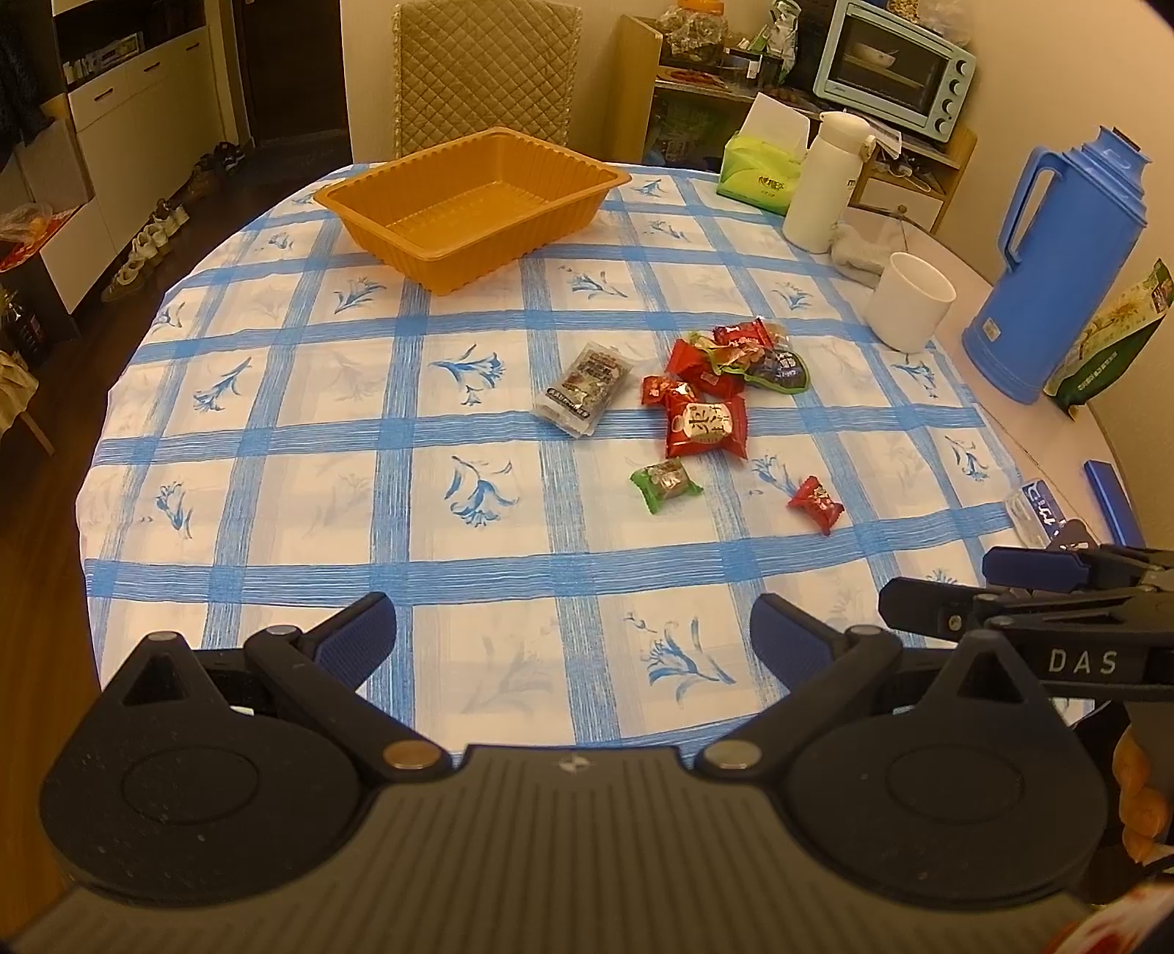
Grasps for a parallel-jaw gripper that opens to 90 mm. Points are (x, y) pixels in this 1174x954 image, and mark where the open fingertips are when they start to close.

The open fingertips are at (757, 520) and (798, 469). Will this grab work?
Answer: No

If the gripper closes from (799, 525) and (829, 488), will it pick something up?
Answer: Yes

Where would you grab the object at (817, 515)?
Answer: [[799, 537], [835, 484]]

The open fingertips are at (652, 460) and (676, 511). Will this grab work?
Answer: Yes

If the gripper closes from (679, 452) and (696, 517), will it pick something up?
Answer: No

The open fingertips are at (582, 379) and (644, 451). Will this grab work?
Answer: No

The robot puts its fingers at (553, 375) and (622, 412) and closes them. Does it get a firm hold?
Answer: Yes

